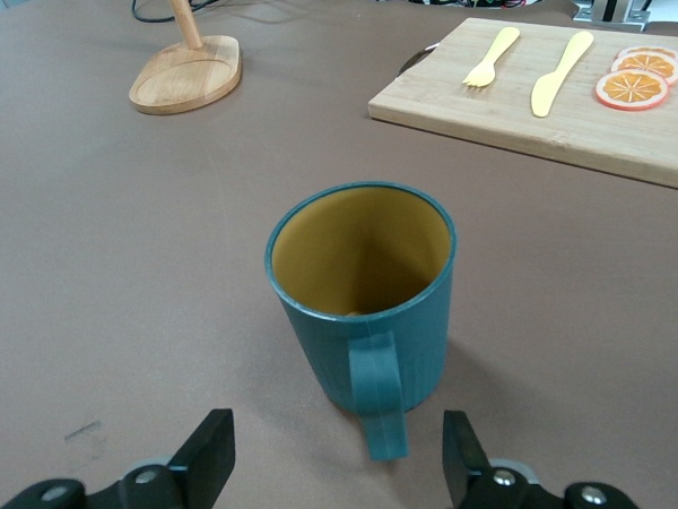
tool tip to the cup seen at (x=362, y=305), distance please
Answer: ~11.8 centimeters
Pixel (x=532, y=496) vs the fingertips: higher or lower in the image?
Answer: lower
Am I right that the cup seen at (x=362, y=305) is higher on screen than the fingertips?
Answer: yes
